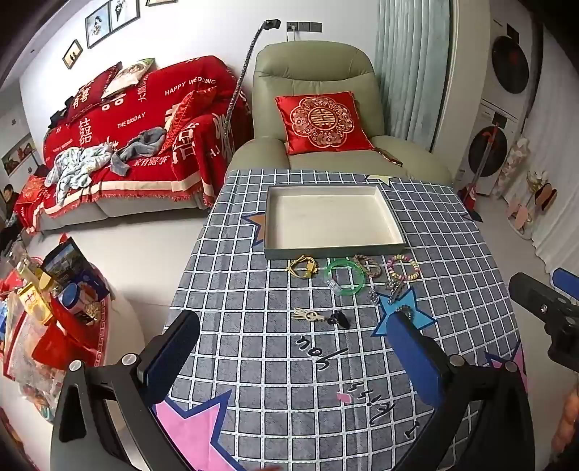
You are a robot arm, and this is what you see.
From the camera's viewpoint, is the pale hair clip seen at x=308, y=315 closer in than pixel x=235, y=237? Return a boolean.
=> True
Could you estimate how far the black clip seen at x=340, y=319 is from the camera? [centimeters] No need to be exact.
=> 34 cm
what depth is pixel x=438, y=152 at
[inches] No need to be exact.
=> 40 in
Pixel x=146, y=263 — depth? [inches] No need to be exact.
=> 43 in
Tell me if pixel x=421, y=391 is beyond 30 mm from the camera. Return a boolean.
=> True
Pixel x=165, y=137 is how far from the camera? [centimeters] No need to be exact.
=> 104 cm
